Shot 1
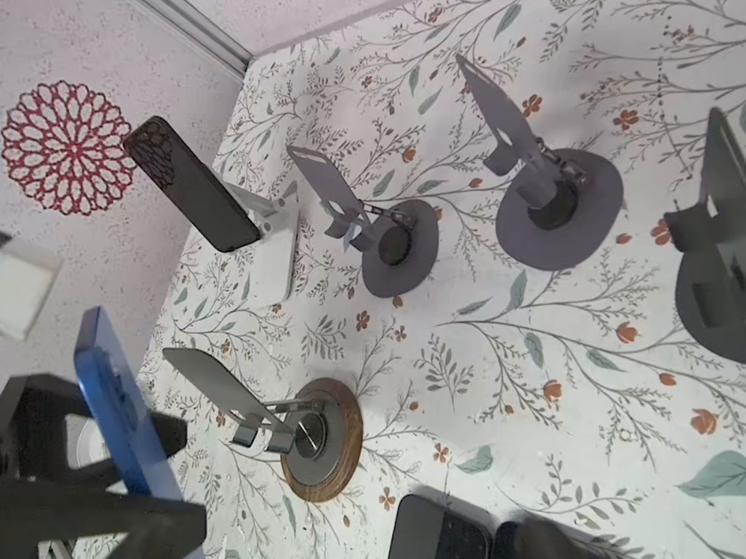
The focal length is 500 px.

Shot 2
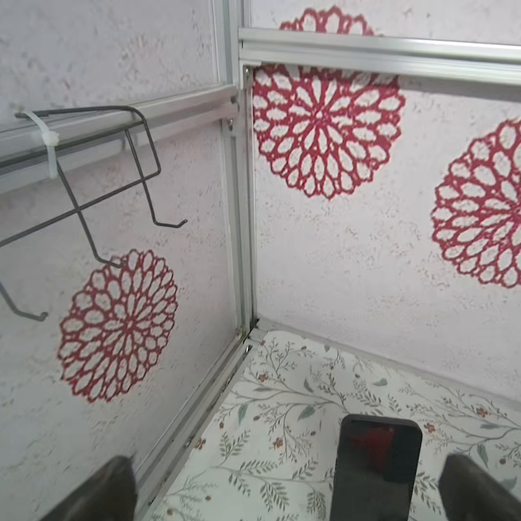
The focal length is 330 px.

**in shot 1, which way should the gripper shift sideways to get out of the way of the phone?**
Right

